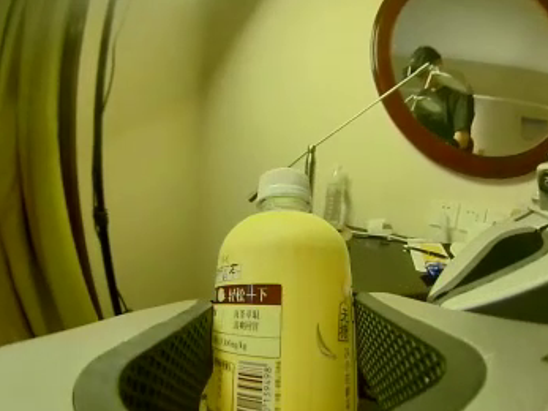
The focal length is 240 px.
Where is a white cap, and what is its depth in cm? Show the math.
Pixel: (281, 182)
Edges: (259, 184), (308, 186)
Span in pixels = sqrt((308 - 259)^2 + (186 - 184)^2) = 49 px
True span: about 2.2 cm
Depth = focal length * true span / span in pixels = 240 * 2.2 / 49 = 10.8 cm
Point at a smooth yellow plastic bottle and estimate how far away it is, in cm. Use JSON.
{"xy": [281, 389], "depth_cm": 6.5}
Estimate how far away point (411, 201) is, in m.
0.752
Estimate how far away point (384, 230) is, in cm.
74.1
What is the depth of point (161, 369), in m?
0.055
